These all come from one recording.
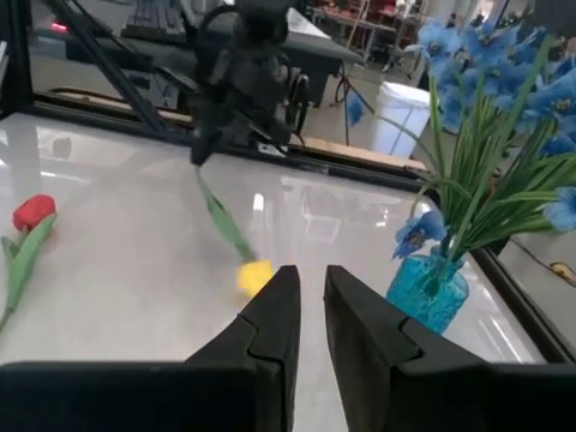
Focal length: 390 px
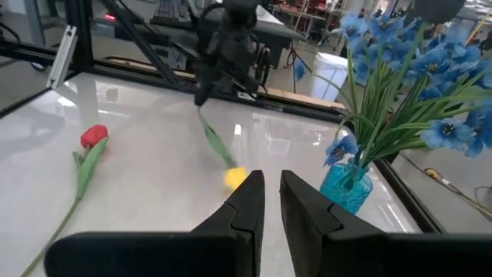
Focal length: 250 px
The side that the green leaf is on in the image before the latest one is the left.
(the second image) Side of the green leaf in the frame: left.
